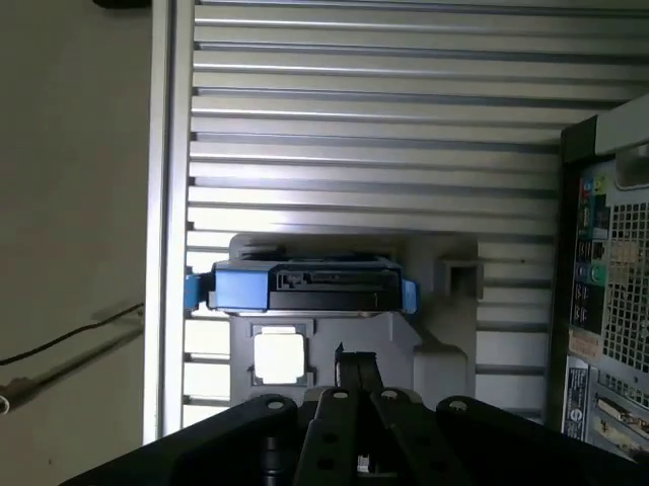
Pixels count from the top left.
nearest to cam (the disk at pixel (304,288)|the spot at (144,30)): the disk at pixel (304,288)
spatial distance the chip at pixel (277,355) to the disk at pixel (304,288): 158 mm
depth of the chip at pixel (277,355): 339 mm
